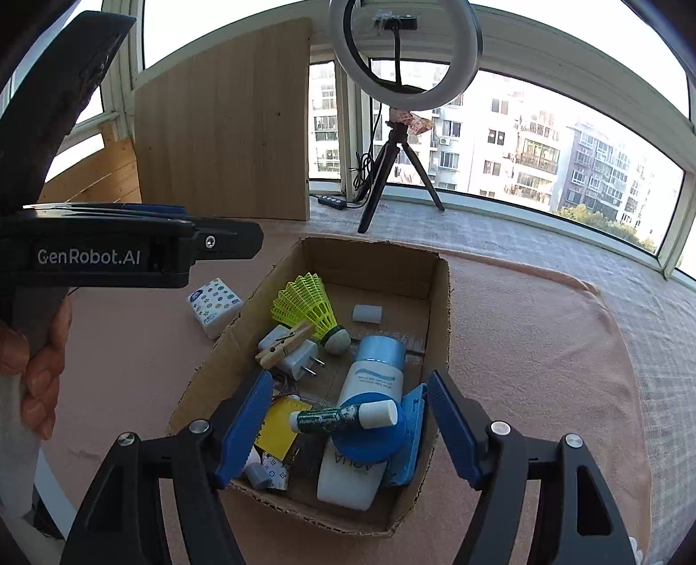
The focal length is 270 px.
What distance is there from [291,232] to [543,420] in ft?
1.481

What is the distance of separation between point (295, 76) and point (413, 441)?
528 mm

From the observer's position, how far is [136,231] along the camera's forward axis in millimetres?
63

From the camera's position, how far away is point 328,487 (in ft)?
0.442

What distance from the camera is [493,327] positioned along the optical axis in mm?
276

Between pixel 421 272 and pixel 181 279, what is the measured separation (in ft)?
0.840

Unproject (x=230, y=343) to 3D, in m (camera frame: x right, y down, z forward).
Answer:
(-0.097, 0.049, 0.207)

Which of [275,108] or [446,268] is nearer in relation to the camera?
[446,268]

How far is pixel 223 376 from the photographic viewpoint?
19.6 centimetres

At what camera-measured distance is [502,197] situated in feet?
1.680

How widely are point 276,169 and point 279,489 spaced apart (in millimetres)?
482

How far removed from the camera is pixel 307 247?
12.39 inches

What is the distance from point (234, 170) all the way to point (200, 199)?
12.8 cm

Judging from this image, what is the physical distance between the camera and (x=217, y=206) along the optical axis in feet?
1.766

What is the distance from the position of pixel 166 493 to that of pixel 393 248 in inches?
13.12

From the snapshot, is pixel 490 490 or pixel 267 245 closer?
pixel 490 490

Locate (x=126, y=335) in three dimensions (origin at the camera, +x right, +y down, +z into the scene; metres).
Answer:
(-0.312, 0.068, 0.283)

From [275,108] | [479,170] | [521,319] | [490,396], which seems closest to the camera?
[490,396]

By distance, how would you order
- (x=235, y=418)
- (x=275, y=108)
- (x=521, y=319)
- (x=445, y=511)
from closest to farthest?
(x=235, y=418) → (x=445, y=511) → (x=521, y=319) → (x=275, y=108)

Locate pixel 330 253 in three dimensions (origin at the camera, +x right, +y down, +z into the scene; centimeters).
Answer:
(-2.0, -3.3, 31.4)

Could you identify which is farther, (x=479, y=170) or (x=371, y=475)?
(x=479, y=170)

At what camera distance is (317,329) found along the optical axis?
0.244m

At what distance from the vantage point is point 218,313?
0.893ft
